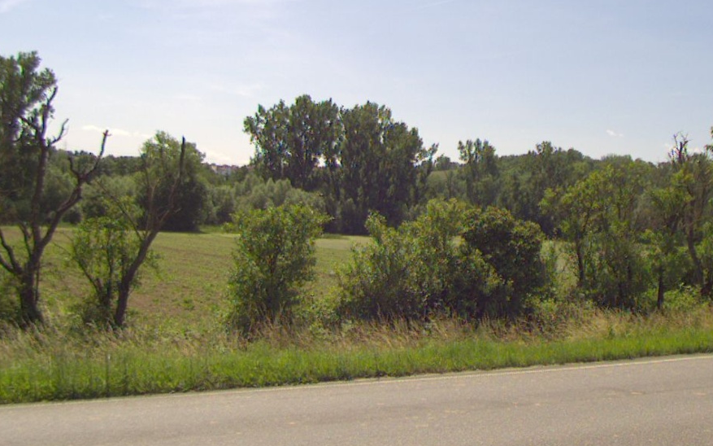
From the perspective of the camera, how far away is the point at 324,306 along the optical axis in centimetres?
1822

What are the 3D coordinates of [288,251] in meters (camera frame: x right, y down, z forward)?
(-1.34, 0.55, 15.85)

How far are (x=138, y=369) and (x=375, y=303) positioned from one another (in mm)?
9633

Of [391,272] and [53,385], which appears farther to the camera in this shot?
[391,272]

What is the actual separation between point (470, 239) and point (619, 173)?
7.44 m

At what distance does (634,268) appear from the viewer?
77.5 ft

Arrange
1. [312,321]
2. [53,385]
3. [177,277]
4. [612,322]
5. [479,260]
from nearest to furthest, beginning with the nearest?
[53,385]
[612,322]
[312,321]
[479,260]
[177,277]

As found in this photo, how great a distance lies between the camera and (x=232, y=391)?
8473 millimetres

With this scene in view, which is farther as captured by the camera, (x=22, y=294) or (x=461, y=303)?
(x=461, y=303)

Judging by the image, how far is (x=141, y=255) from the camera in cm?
1696

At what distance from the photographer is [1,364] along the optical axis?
9.81 m

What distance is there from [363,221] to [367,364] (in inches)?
323

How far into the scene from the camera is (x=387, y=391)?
28.3 ft

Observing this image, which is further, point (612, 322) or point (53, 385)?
point (612, 322)

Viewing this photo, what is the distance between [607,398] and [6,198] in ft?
38.5

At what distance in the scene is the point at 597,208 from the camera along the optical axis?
25.7m

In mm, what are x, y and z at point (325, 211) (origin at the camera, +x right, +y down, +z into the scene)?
(-609, -217, 16099)

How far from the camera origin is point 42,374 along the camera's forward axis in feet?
28.1

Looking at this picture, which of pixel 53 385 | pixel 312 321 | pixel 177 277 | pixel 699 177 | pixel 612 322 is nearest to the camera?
pixel 53 385

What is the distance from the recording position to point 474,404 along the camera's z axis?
7.76 m

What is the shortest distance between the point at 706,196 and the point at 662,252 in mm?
12349

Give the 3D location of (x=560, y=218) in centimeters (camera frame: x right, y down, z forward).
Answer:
(641, -13, 2490)

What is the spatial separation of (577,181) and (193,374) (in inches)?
658
